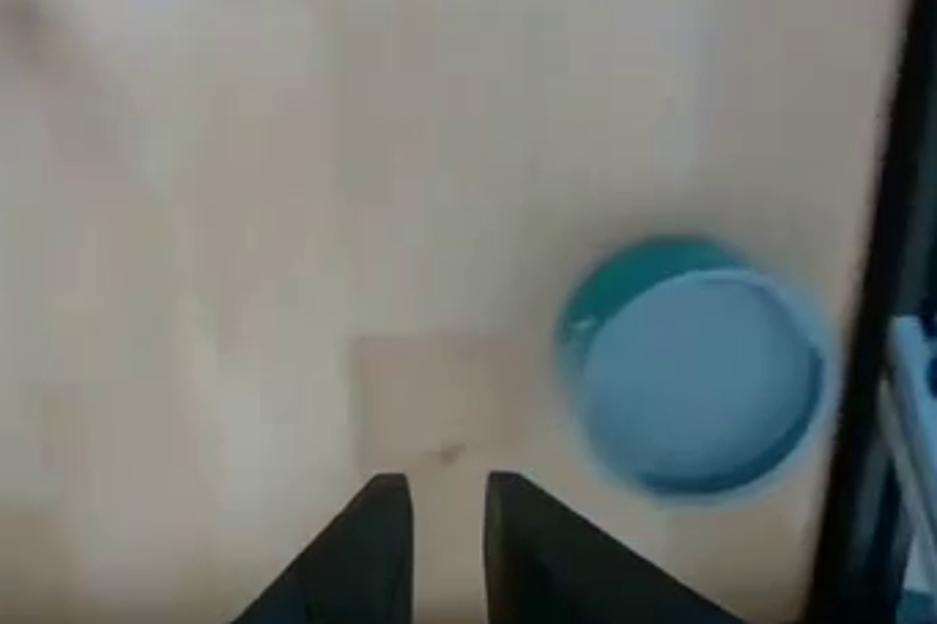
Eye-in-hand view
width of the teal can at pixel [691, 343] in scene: 7.0 centimeters
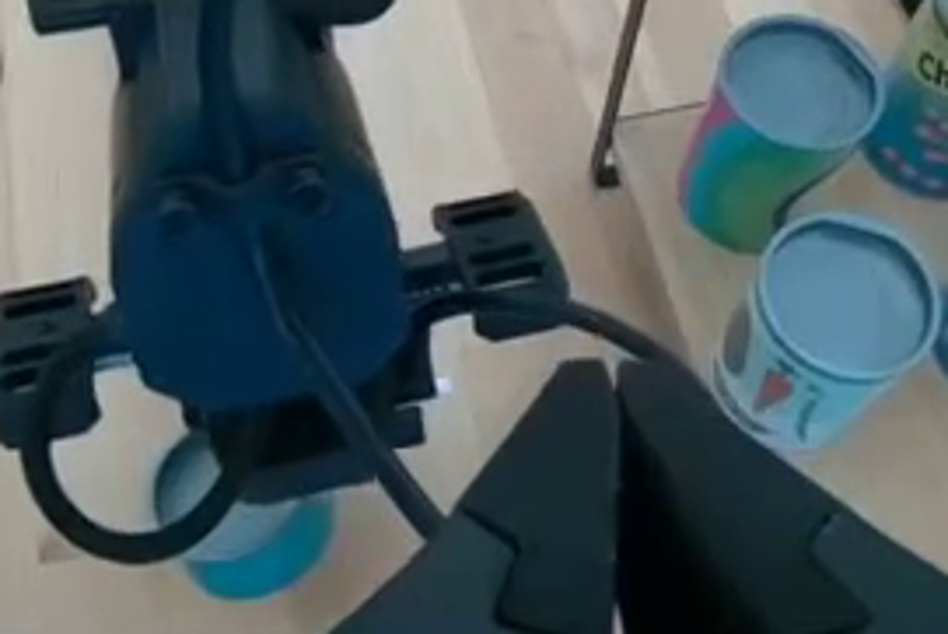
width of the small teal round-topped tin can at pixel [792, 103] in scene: 5.6 centimeters
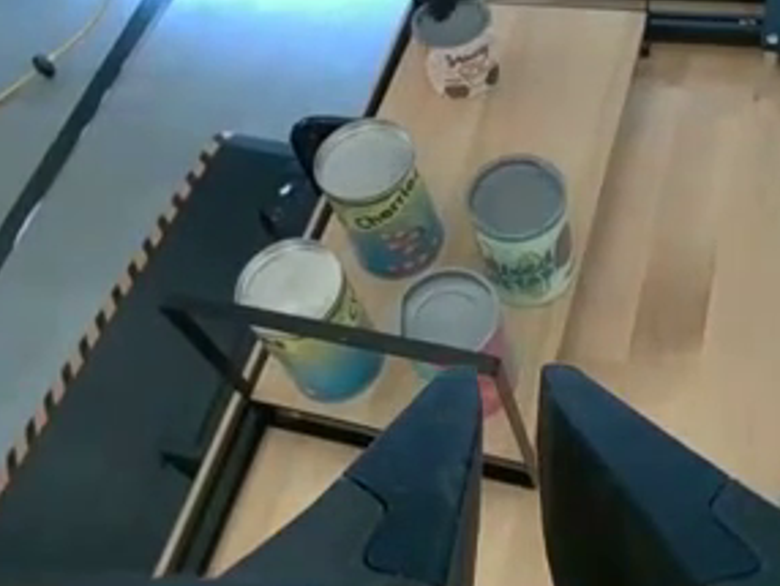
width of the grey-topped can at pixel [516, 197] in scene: 5.7 centimeters
